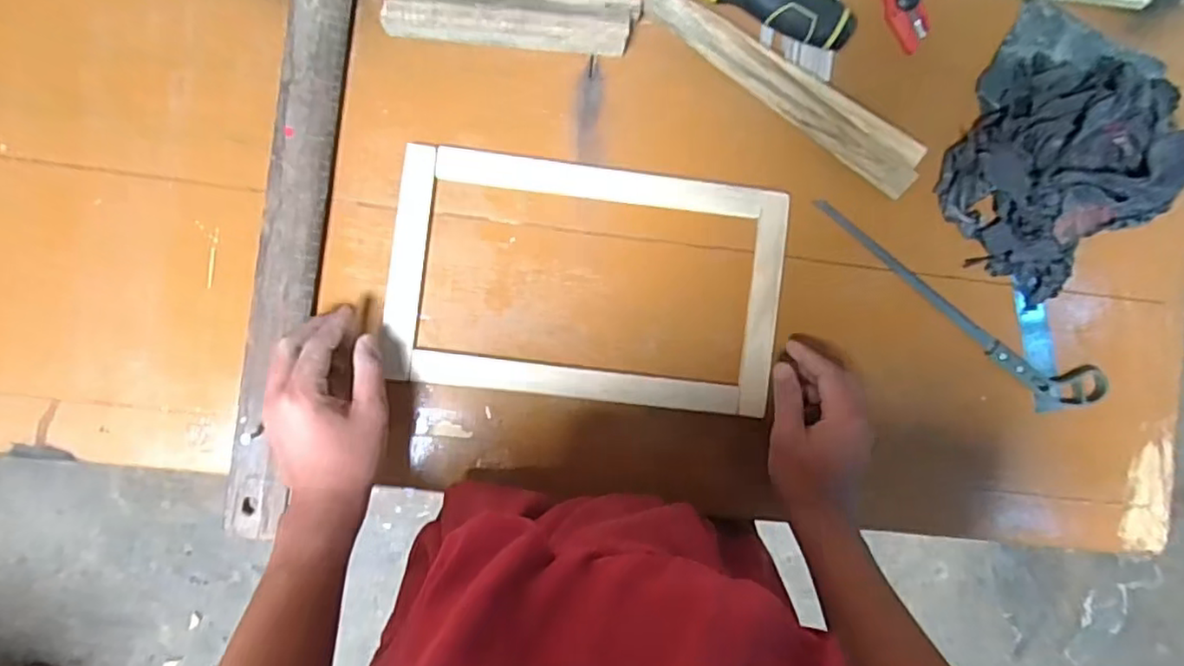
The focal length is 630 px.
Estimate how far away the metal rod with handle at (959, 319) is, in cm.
59.9
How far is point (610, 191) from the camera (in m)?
0.564
